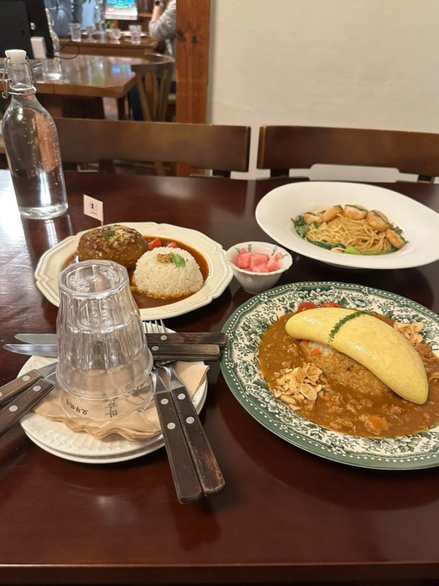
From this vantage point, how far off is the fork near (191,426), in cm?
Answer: 52.8cm
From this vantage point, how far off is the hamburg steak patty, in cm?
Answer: 77.7cm
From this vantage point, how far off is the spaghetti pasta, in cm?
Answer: 89.9cm
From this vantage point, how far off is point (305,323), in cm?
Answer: 63.9cm
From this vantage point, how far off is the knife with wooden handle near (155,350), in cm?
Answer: 60.3cm
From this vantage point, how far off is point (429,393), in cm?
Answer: 59.9cm
